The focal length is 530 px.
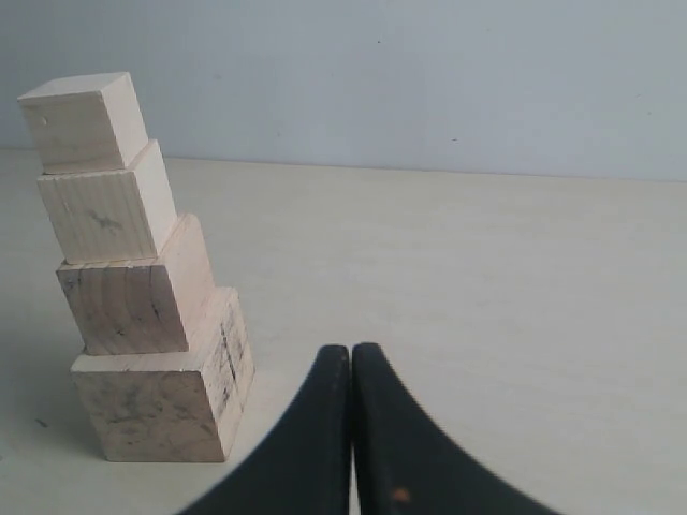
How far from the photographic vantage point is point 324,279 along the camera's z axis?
501 mm

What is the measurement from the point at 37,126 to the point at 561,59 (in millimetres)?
525

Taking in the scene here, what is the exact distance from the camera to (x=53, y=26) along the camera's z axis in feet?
2.54

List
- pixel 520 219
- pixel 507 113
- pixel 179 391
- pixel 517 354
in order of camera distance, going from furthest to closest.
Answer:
pixel 507 113, pixel 520 219, pixel 517 354, pixel 179 391

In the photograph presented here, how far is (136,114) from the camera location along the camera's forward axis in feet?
0.92

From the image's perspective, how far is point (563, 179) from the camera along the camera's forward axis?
0.64m

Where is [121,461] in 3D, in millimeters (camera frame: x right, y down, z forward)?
(-141, 145, 342)

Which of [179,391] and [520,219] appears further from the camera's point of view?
[520,219]

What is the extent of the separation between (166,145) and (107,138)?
591mm

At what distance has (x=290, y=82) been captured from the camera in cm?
69.8

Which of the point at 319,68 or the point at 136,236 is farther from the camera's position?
the point at 319,68

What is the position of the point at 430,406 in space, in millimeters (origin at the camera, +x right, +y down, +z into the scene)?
(60, 115, 359)

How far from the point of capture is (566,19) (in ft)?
1.84

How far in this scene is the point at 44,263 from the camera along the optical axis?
57.5 centimetres

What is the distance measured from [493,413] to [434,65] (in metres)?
0.42

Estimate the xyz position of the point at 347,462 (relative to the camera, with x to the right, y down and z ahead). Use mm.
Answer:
(1, 40, 93)

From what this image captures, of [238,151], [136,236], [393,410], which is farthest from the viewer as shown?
[238,151]

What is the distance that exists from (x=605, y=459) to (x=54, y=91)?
1.169 ft

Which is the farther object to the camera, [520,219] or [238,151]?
[238,151]

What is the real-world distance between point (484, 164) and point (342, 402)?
0.62m

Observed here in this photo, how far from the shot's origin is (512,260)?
501 millimetres

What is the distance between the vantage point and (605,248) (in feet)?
1.66

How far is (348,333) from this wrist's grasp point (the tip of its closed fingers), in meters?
0.31

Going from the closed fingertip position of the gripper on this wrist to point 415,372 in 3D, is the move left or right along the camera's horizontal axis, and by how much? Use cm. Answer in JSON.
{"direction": "right", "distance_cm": 5.3}

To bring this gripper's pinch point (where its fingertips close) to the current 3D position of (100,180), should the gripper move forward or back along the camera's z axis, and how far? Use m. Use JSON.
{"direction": "forward", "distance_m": 0.140}

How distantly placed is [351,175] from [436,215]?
0.16 meters

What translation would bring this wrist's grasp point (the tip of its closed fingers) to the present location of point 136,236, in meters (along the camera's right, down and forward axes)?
(-0.108, -0.034, 0.156)
